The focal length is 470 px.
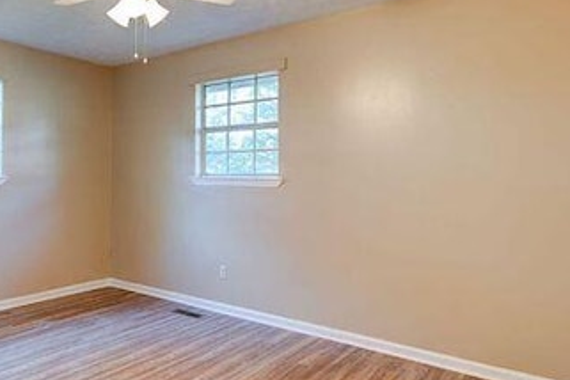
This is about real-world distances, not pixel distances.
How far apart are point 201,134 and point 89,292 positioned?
2.18m

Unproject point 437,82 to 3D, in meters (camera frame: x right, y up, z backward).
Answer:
(1.02, 0.76, -3.60)

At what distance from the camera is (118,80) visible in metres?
5.23

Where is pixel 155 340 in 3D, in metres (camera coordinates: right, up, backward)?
(-1.06, -1.20, -3.65)

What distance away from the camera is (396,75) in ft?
12.3

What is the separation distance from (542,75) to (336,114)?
4.45 ft

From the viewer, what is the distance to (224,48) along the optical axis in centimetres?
452

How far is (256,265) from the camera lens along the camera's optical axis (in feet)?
14.4

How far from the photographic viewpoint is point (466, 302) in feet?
11.6

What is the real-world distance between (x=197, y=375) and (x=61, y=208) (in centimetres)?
269

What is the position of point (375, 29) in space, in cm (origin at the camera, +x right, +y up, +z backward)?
(65, 124, -382)

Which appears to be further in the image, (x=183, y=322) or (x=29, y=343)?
(x=183, y=322)

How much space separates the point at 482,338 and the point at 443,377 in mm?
368

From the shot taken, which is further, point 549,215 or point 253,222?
point 253,222

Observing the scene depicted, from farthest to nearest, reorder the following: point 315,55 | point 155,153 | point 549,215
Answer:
point 155,153 → point 315,55 → point 549,215

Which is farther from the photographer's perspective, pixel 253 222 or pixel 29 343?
pixel 253 222

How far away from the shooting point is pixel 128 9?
2.50 meters

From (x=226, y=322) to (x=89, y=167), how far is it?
2356 mm

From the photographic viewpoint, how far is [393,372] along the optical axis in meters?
3.43

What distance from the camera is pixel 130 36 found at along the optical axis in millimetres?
4193

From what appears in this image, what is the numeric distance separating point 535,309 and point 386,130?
150 centimetres

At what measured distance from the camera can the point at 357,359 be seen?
3611mm

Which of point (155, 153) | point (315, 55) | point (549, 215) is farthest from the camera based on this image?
point (155, 153)
